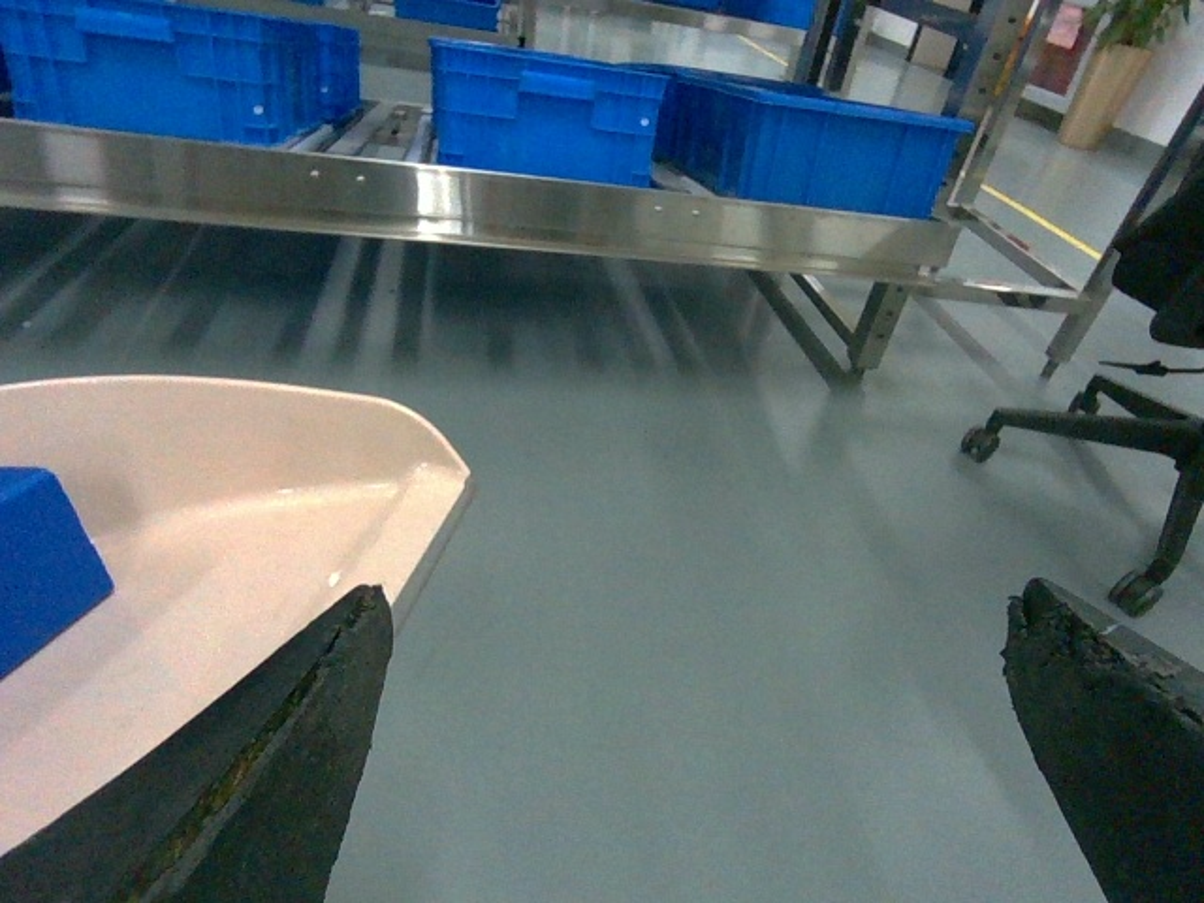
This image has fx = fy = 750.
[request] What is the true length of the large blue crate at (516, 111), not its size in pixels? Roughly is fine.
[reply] 321 millimeters or so.
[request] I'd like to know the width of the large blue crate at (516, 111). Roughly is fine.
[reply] Just about 165 millimeters.
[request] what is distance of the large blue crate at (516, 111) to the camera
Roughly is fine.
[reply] Close to 1070 millimeters.
